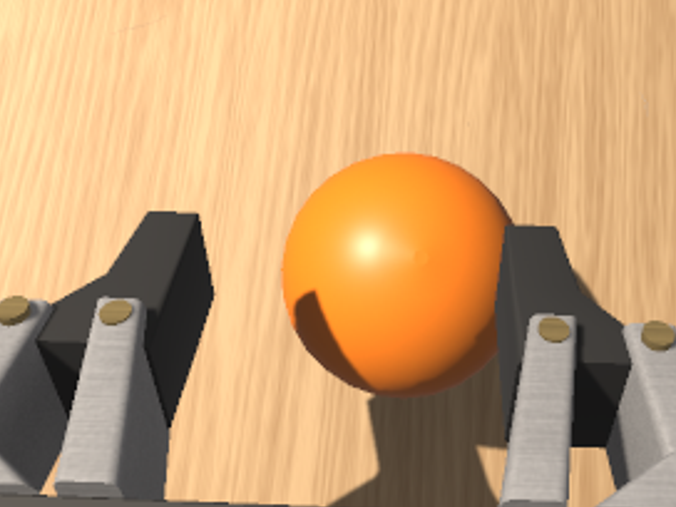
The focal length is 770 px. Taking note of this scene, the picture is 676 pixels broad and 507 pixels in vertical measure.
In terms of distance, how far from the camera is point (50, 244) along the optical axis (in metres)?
0.21

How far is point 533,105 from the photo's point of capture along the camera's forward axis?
218 mm

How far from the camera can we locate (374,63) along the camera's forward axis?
0.22 meters

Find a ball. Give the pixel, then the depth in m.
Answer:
(396, 274), 0.153 m

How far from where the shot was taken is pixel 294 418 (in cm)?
20.4

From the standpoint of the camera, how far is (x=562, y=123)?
0.22 meters

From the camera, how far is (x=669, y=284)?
21.3 centimetres

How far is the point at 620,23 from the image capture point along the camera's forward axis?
22.3 centimetres

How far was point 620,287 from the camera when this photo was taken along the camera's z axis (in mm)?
212
